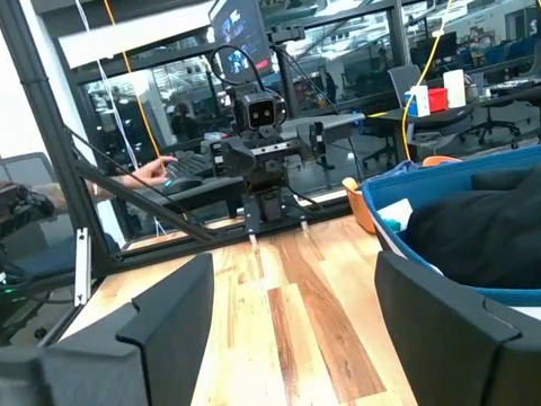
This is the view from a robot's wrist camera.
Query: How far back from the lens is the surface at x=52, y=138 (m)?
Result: 0.655 meters
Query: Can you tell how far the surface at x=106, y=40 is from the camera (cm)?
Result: 304.6 centimeters
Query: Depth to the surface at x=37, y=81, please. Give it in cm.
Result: 63.8 centimeters
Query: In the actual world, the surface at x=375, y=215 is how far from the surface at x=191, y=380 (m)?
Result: 0.325 meters
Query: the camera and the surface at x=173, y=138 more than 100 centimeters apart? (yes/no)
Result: yes
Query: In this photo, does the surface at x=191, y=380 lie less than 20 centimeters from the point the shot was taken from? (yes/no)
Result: yes
